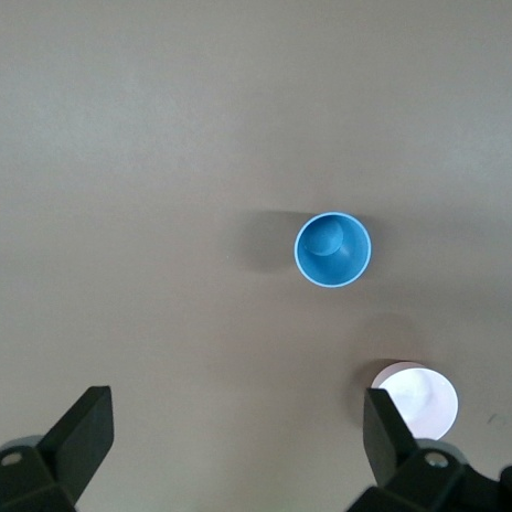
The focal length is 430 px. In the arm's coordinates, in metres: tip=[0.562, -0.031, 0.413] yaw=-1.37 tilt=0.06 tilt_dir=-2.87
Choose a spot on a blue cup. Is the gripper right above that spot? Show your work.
Blue cup: at (333, 244)
Going straight down, the gripper lands at: (256, 251)
Error right in the picture: about 0.105 m
Error up in the picture: about 0.007 m
Picture right, in the arm's axes = (cos(yaw), sin(yaw)) = (cos(-1.37), sin(-1.37)) = (0.199, -0.980)
Picture up, in the arm's axes = (-sin(yaw), cos(yaw)) = (0.980, 0.199)
Move = error right * picture right + error up * picture up = 0.105 * (0.199, -0.980) + 0.007 * (0.980, 0.199) = (0.028, -0.102) m
New position = tip + move = (0.562, -0.031) + (0.028, -0.102) = (0.590, -0.133) m
Length of the move = sqrt(0.028^2 + (-0.102)^2) = 0.106 m
Lined up (within 0.02 m)? 0.106 >= 0.02, so no
